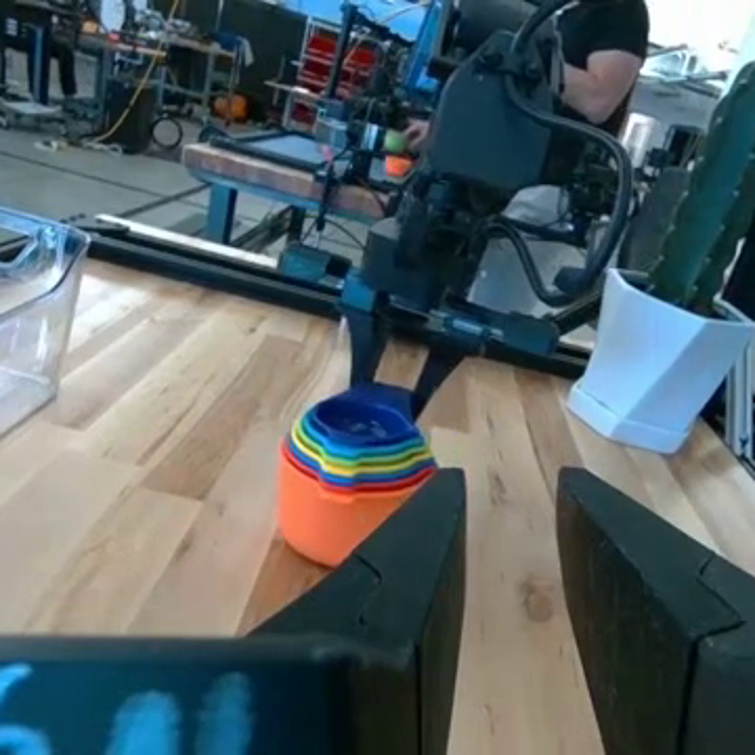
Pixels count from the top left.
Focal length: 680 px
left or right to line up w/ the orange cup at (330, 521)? left
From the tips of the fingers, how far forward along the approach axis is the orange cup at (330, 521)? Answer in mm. 204 mm
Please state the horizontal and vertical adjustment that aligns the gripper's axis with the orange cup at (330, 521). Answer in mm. left: 76 mm, down: 128 mm
